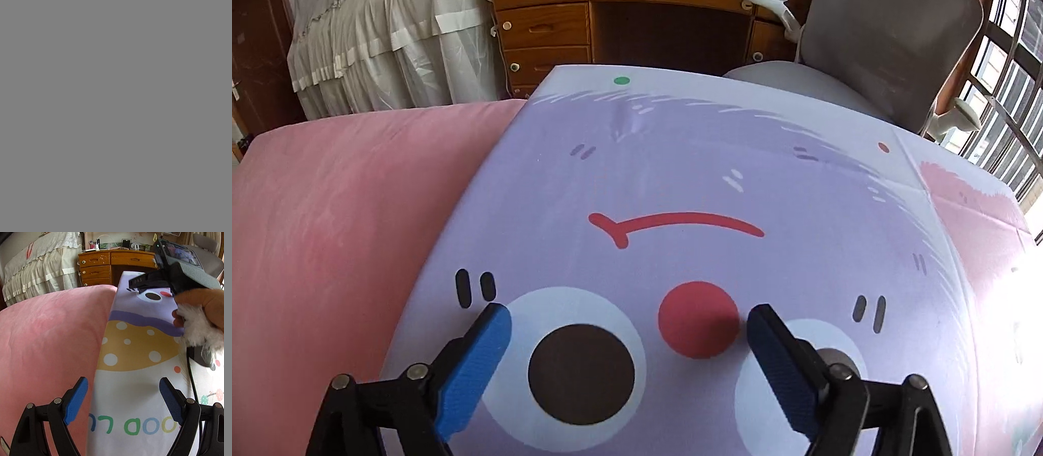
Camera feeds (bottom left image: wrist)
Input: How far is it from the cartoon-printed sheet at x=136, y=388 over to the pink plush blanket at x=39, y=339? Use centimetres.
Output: roughly 44.7 cm
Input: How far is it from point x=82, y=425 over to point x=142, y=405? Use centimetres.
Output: roughly 21.8 cm
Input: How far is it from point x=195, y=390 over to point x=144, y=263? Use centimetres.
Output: roughly 127.8 cm
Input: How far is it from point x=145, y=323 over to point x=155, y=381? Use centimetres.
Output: roughly 10.5 cm
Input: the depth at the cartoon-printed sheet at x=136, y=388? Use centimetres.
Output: roughly 12.1 cm
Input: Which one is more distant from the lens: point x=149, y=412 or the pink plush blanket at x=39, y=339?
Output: the pink plush blanket at x=39, y=339
